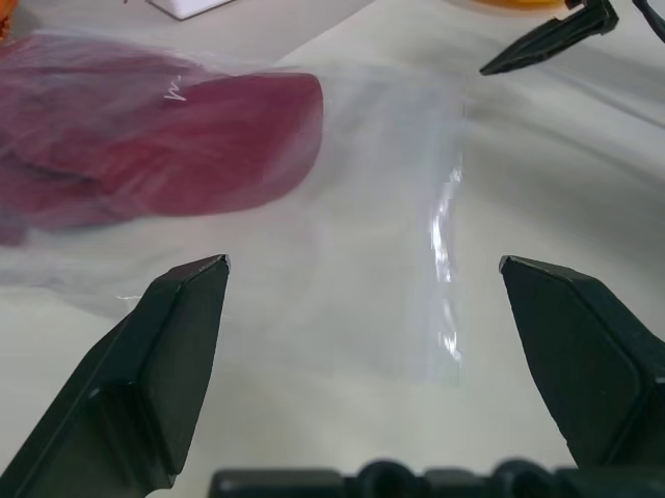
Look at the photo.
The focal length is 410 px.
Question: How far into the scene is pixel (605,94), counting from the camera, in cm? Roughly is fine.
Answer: ~35 centimeters

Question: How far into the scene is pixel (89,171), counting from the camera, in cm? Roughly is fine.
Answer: ~24 centimeters

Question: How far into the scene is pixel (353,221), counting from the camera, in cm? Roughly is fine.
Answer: ~26 centimeters

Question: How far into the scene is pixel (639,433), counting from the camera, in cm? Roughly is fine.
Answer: ~6 centimeters

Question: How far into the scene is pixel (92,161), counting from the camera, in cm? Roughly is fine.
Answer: ~24 centimeters

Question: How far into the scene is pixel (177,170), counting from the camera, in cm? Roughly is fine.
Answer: ~25 centimeters

